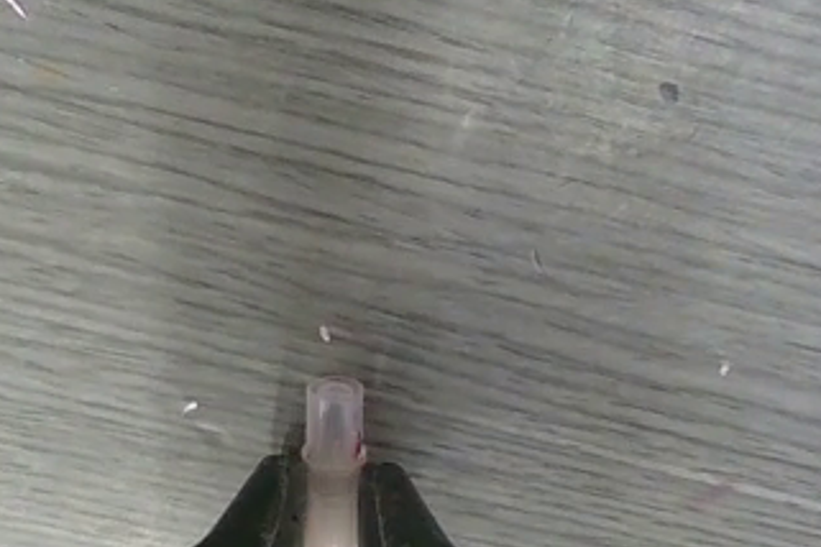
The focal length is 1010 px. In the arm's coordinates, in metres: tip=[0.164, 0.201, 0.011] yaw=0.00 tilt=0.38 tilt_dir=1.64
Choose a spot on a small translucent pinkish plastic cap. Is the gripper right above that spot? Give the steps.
Small translucent pinkish plastic cap: at (336, 438)
Spot straight below the gripper: (332, 474)
Gap right in the image ≈ 0.000 m
Gap up in the image ≈ 0.006 m
Image right, in the arm's axes = (cos(yaw), sin(yaw)) = (cos(0.00), sin(0.00)) = (1.000, 0.000)
Image up, in the arm's axes = (-sin(yaw), cos(yaw)) = (0.000, 1.000)
Move = gap right * image right + gap up * image up = 0.000 * (1.000, 0.000) + 0.006 * (0.000, 1.000) = (0.000, 0.006) m
Target = tip + move = (0.164, 0.201) + (0.000, 0.006) = (0.164, 0.207) m
Distance to move = sqrt(0.000^2 + 0.006^2) = 0.006 m
Lined up (within 0.02 m)? 0.006 < 0.02, so yes
